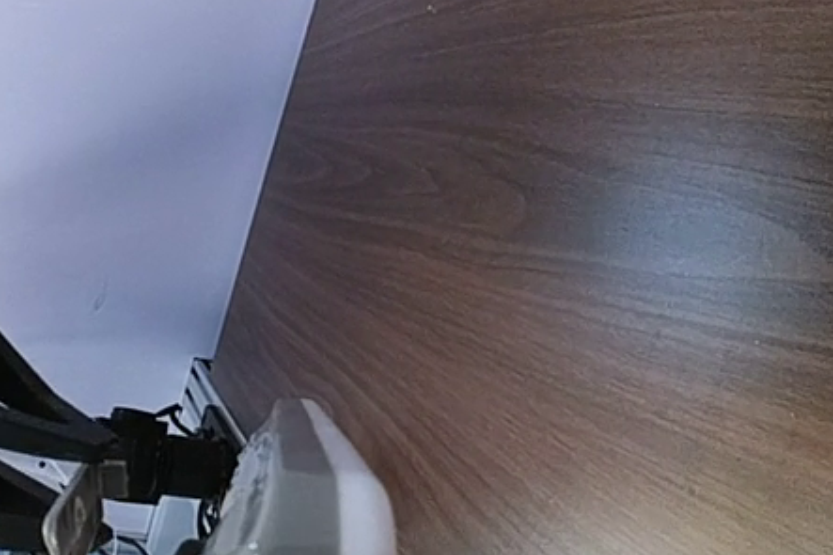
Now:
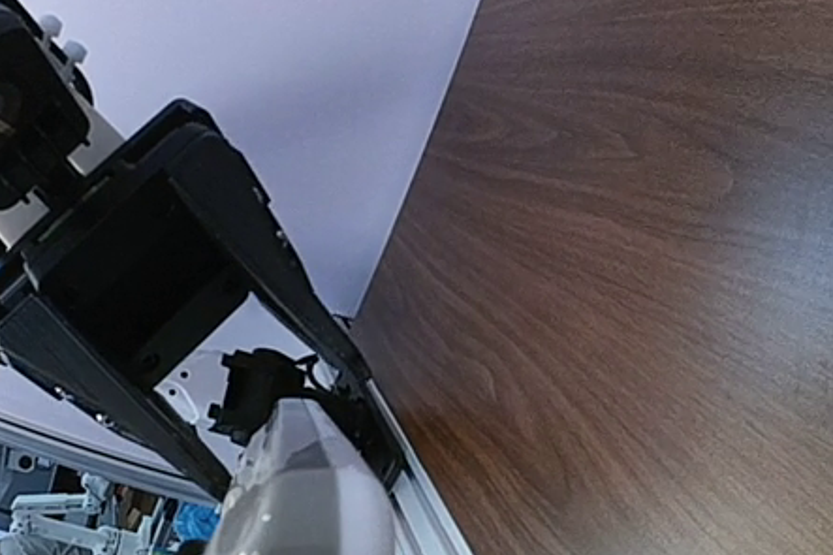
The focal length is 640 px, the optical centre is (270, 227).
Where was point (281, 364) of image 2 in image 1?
[140, 422]
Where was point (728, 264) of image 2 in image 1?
[525, 289]
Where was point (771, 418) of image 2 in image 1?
[575, 431]
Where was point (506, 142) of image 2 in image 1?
[329, 181]
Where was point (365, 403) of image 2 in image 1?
[228, 443]
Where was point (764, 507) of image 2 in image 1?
[577, 513]
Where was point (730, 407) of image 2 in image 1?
[537, 423]
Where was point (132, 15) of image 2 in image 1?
out of view
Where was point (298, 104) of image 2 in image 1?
[135, 160]
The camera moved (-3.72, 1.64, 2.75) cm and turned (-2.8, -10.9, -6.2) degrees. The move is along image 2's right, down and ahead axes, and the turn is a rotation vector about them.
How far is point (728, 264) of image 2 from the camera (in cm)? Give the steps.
Same point in image 1: (525, 289)
Lens distortion: too large to triangulate
Estimated depth ≈ 25.3 cm
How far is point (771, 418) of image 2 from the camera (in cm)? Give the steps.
Same point in image 1: (575, 431)
Lens distortion: too large to triangulate
Estimated depth ≈ 20.1 cm
